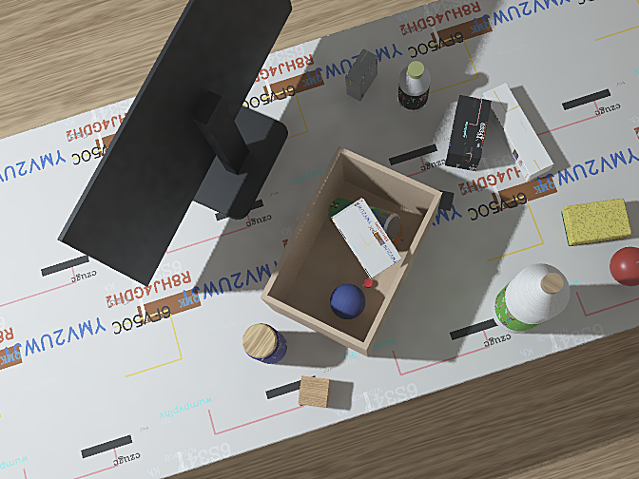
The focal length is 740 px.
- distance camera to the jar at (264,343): 1.27 metres.
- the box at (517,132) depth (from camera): 1.42 metres.
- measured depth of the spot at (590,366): 2.09 metres.
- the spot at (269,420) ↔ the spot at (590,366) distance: 1.12 metres.
